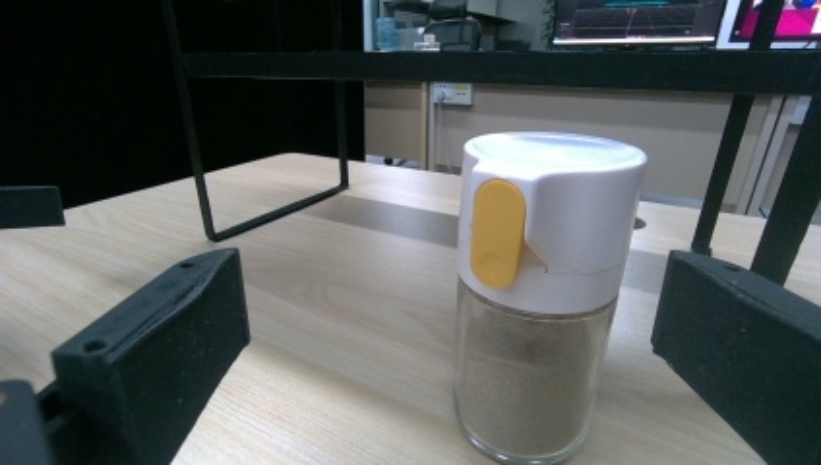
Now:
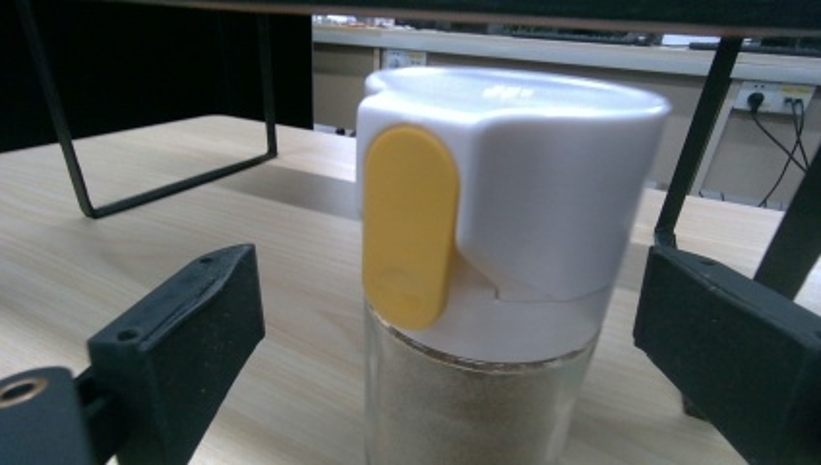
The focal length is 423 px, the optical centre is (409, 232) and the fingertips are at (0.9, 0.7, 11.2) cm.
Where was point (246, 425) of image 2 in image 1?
[360, 386]
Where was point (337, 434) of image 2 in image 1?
[427, 395]
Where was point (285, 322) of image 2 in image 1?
[378, 319]
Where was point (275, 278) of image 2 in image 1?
[366, 286]
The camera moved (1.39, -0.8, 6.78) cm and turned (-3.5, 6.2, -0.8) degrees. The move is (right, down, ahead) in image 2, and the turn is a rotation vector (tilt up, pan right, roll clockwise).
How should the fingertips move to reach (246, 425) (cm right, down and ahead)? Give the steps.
Same point in image 1: (360, 386)
Lens distortion: small
Without the rotation = (360, 386) rotated by (3.5, -6.2, 0.8) degrees = (312, 359)
Disparity in x = 312 - 246 = 66 px
Pixels from centre = 312 - 409 = -97 px
Depth = (focal length * move right - pixels from centre * move ahead) / disparity = (423 * 1.39 - (-97) * 6.78) / 66 = (587.97 - (-657.66)) / 66 = 1245.63 / 66 = 18.9 cm
Right of the camera = (x - centre x) * depth / focal length = (246 - 409) * 18.9 / 423 = -7.3 cm
Down from the camera = (y - centre y) * depth / focal length = (425 - 232) * 18.9 / 423 = 8.6 cm
From the fingertips = (right, down, depth) - fingertips = (-7.3, 8.6, 18.9) - (0.9, 0.7, 11.2) = (-8.2, 7.9, 7.7) cm
Would closing now pinch that exact spot? no
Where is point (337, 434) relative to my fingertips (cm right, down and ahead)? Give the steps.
Same point in image 1: (427, 395)
Lens distortion: small
Without the rotation = (427, 395) rotated by (3.5, -6.2, 0.8) degrees = (379, 366)
Disparity in y = 366 - 434 = -68 px
Pixels from centre = 366 - 232 = 134 px
Depth = (focal length * move down - pixels from centre * move ahead) / disparity = (423 * (-0.8) - 134 * 6.78) / (-68) = (-338.4 - 908.52) / (-68) = -1246.92 / (-68) = 18.3 cm
Right of the camera = (x - centre x) * depth / focal length = (337 - 409) * 18.3 / 423 = -3.1 cm
Down from the camera = (y - centre y) * depth / focal length = (434 - 232) * 18.3 / 423 = 8.7 cm
From the fingertips = (right, down, depth) - fingertips = (-3.1, 8.7, 18.3) - (0.9, 0.7, 11.2) = (-4.0, 8.0, 7.1) cm
Would closing now pinch that exact spot? no
